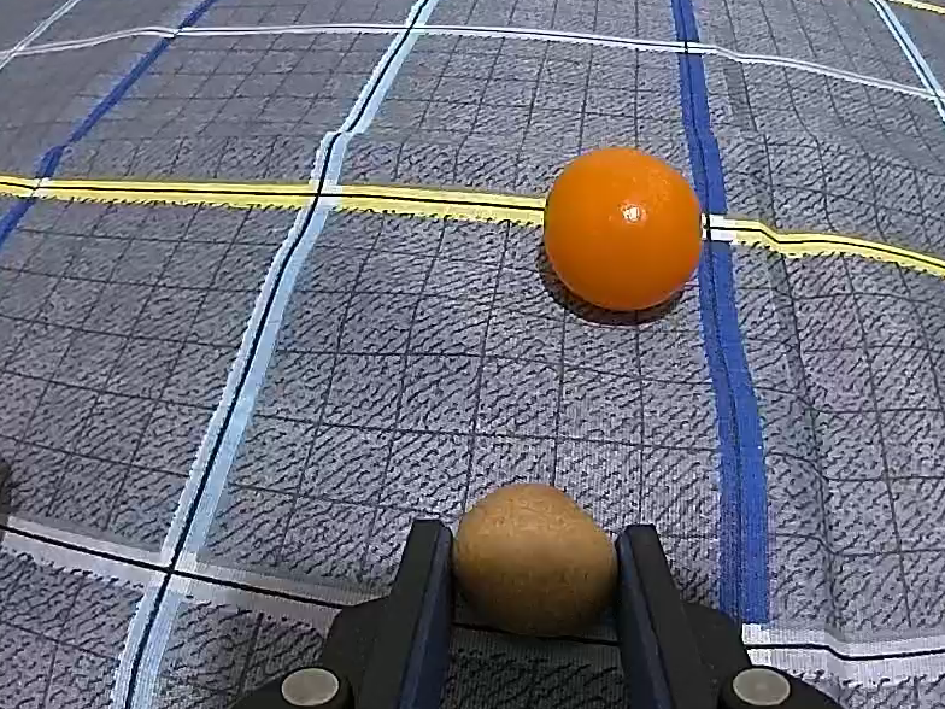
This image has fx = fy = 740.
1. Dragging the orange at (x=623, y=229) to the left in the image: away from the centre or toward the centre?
toward the centre
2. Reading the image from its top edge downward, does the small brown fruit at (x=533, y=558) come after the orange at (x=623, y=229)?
yes
